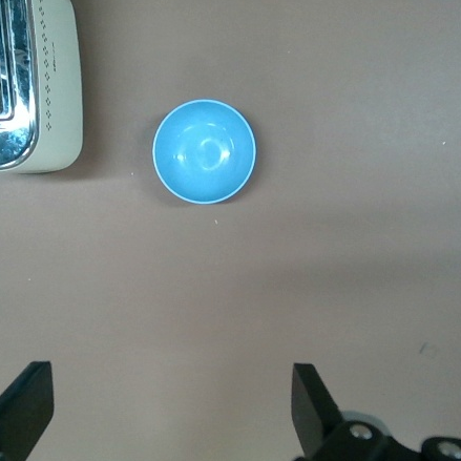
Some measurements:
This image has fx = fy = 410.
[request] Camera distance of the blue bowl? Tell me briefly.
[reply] Around 22.2 in.
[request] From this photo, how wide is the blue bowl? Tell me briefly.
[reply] Just about 5.4 in.
